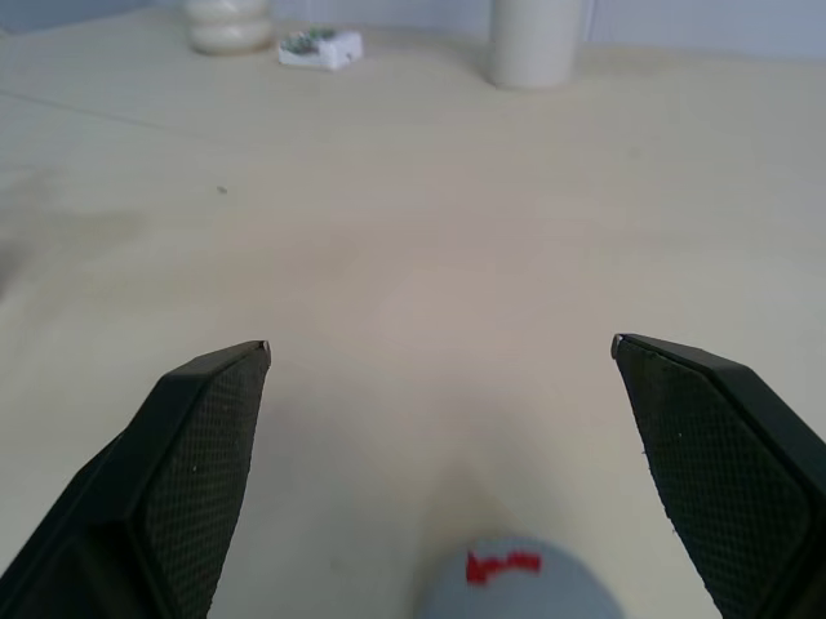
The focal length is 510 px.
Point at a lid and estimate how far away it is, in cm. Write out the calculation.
Position in the image: (523, 583)
Opposite edges: (429, 577), (596, 577)
Apparent size = 596 - 429 = 167 px
Physical size ≈ 4.3 cm
Depth = focal length · physical size / apparent size = 510 · 4.3 / 167 = 13.1 cm
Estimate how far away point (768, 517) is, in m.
0.061
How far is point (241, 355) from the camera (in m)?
0.090
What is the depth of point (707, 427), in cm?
7.3
